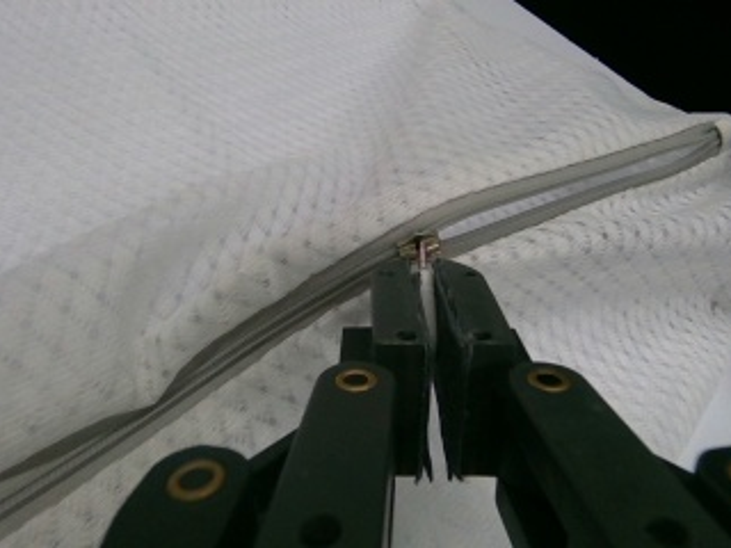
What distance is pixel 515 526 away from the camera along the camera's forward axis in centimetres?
6.9

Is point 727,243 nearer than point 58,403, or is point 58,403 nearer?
point 58,403

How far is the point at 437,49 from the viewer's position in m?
0.283

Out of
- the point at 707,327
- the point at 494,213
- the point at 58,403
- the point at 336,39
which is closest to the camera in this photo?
the point at 58,403

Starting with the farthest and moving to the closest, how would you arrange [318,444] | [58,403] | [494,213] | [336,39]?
[336,39] > [494,213] > [58,403] > [318,444]

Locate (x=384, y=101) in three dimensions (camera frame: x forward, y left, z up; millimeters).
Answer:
(237, -9, 82)

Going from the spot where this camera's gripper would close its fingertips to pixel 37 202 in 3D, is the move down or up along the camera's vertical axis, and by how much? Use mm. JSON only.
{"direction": "up", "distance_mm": 29}

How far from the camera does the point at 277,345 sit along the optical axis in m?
0.123

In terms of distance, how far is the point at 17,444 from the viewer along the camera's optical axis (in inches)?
3.58

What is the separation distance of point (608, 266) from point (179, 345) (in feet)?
0.466

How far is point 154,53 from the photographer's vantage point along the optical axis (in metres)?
0.211

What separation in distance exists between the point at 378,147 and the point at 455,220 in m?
0.077

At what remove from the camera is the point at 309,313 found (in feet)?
0.411

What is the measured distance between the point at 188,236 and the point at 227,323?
4.9 centimetres

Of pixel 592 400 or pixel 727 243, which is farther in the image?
pixel 727 243

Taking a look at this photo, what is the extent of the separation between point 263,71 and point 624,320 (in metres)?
0.183

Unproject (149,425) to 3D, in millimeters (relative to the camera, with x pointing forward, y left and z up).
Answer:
(100, 43, -31)

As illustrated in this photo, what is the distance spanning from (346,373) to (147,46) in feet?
0.658

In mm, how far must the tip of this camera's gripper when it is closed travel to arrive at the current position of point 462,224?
48

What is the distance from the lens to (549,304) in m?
0.168

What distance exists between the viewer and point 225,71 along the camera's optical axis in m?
0.218

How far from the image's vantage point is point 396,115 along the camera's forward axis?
22.8 cm

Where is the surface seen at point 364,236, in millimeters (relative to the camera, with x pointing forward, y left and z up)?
(124, 0, 9)

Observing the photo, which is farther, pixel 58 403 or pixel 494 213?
pixel 494 213

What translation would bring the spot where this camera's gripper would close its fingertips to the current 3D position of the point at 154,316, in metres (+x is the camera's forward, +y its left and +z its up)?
(0.001, 0.060, -0.002)

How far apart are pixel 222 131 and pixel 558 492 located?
177 millimetres

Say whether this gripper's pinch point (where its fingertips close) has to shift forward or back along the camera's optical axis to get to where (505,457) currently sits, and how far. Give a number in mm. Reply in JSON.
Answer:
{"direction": "back", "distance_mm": 38}
